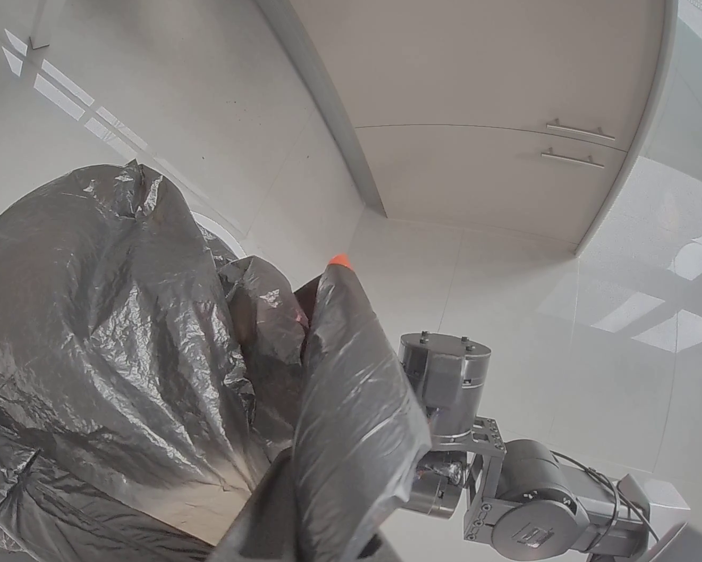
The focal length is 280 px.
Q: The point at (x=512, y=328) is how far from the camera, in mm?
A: 765
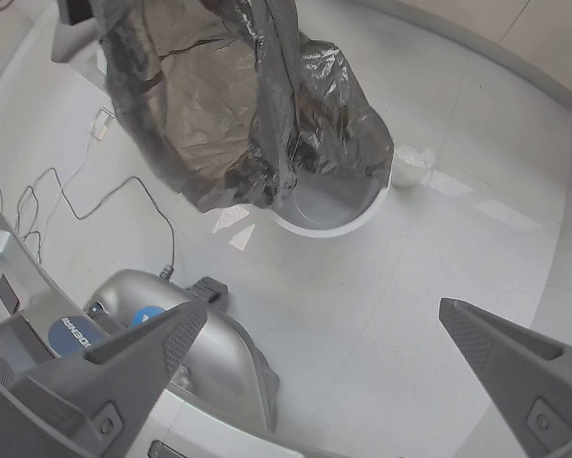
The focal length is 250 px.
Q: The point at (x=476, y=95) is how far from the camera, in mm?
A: 544
